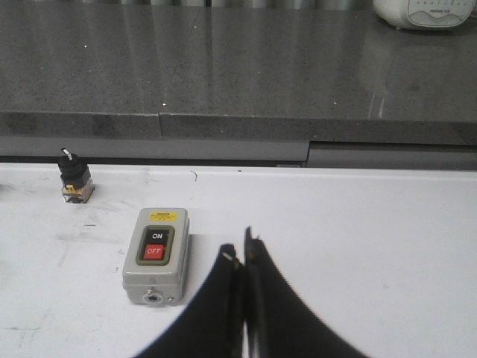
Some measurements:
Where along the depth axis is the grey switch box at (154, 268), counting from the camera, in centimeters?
36.0 centimeters
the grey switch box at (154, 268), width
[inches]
2.4 inches
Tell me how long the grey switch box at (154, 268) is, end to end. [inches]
4.1 inches
